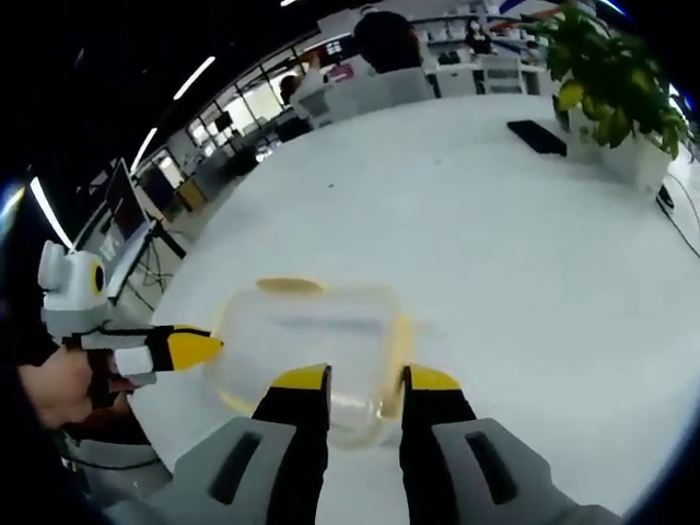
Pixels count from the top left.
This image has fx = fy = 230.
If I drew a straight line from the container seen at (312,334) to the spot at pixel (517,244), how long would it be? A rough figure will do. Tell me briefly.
roughly 0.24 meters
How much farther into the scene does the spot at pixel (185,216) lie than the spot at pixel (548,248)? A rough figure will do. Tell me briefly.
That's about 3.78 meters.
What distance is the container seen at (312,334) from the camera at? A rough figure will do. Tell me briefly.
Maybe 0.23 meters.
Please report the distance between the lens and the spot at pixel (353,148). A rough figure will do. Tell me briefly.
Roughly 0.54 meters.
